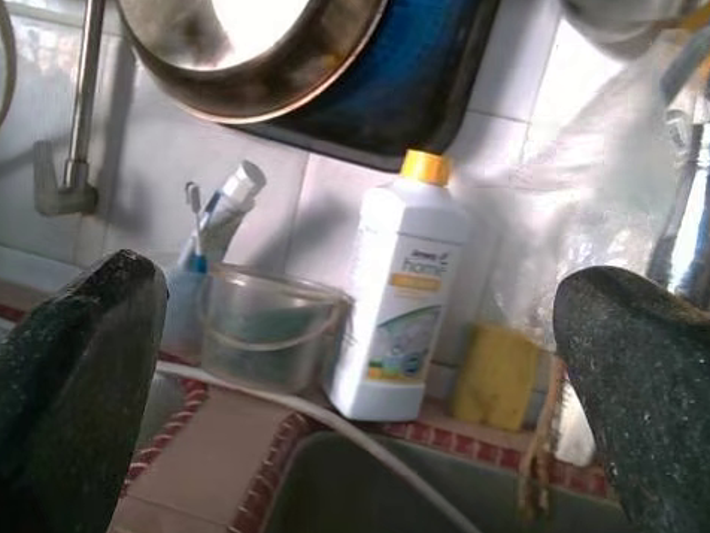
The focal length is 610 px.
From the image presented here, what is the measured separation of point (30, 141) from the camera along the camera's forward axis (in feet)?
1.940

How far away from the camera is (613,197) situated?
496mm

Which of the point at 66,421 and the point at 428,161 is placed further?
the point at 428,161

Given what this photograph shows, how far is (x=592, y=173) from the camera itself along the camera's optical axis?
1.674 ft

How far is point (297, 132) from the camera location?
536 millimetres

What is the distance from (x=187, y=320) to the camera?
0.541m

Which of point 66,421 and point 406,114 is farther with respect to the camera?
point 406,114

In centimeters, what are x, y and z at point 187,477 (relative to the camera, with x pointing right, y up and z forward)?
(-10.4, -13.0, 36.8)

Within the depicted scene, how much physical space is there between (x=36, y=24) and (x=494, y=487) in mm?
606

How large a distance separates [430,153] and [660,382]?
1.540ft

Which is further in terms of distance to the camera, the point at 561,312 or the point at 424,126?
the point at 424,126

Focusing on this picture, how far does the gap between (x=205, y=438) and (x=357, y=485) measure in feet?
0.493

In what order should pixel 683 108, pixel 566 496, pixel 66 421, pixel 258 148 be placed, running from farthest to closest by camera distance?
pixel 258 148 → pixel 566 496 → pixel 683 108 → pixel 66 421

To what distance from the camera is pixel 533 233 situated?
21.73 inches

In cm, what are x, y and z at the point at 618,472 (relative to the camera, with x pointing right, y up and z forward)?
(3.6, -2.8, 8.6)

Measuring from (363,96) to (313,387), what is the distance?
0.825ft

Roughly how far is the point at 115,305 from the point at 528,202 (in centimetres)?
51.3

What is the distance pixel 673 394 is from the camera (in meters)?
0.074

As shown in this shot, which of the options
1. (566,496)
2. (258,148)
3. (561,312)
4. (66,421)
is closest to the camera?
(66,421)

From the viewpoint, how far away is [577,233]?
1.717 ft

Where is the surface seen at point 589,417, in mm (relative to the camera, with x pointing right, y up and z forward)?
(36, -23, 96)

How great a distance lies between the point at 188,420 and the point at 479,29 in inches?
15.35

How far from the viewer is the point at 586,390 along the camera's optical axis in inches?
3.78
